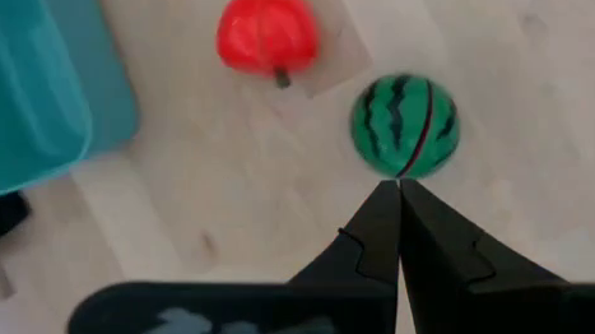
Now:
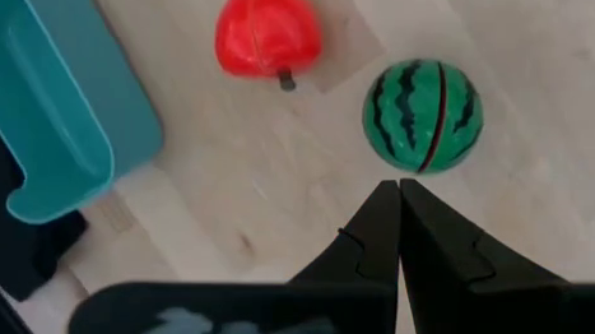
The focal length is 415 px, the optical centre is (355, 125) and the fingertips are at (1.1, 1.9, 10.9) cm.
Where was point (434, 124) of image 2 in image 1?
[419, 131]
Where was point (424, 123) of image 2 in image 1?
[410, 129]
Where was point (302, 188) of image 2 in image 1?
[275, 189]
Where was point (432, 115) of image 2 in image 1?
[418, 122]
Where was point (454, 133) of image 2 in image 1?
[436, 141]
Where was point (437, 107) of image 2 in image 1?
[424, 115]
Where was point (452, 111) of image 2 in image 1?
[437, 121]
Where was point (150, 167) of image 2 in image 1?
[117, 155]
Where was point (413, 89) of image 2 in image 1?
[403, 97]
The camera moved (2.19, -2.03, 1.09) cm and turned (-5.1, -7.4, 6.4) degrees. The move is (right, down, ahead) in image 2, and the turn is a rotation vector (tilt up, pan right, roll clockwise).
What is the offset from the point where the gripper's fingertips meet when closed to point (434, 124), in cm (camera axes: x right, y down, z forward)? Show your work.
In image 1: (419, 131)
Lens distortion: small
With the camera's turn undone = (419, 131) rotated by (5.1, 7.4, -6.4) degrees = (474, 83)
Disparity in y = 83 − 124 = -41 px
Pixels from centre = 83 − 125 = -42 px
Depth = (focal length × move down − pixels from centre × move ahead) / disparity = (415 × (-2.03) − (-42) × 1.09) / (-41) = (-842.45 − (-45.78)) / (-41) = -796.67 / (-41) = 19.4 cm
Right of the camera = (x − centre x) × depth / focal length = (434 − 355) × 19.4 / 415 = 3.7 cm
Down from the camera = (y − centre y) × depth / focal length = (124 − 125) × 19.4 / 415 = 0.0 cm
From the fingertips = (right, down, depth) − fingertips = (3.7, 0.0, 19.4) − (1.1, 1.9, 10.9) = (2.6, -1.9, 8.5) cm
Between the fingers? no
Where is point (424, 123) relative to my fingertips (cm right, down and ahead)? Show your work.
In image 1: (410, 129)
Lens distortion: small
With the camera's turn undone = (410, 129) rotated by (5.1, 7.4, -6.4) degrees = (464, 82)
Disparity in y = 82 − 123 = -41 px
Pixels from centre = 82 − 125 = -43 px
Depth = (focal length × move down − pixels from centre × move ahead) / disparity = (415 × (-2.03) − (-43) × 1.09) / (-41) = (-842.45 − (-46.87)) / (-41) = -795.58 / (-41) = 19.4 cm
Right of the camera = (x − centre x) × depth / focal length = (424 − 355) × 19.4 / 415 = 3.2 cm
Down from the camera = (y − centre y) × depth / focal length = (123 − 125) × 19.4 / 415 = -0.1 cm
From the fingertips = (right, down, depth) − fingertips = (3.2, -0.1, 19.4) − (1.1, 1.9, 10.9) = (2.1, -2.0, 8.5) cm
Between the fingers? no
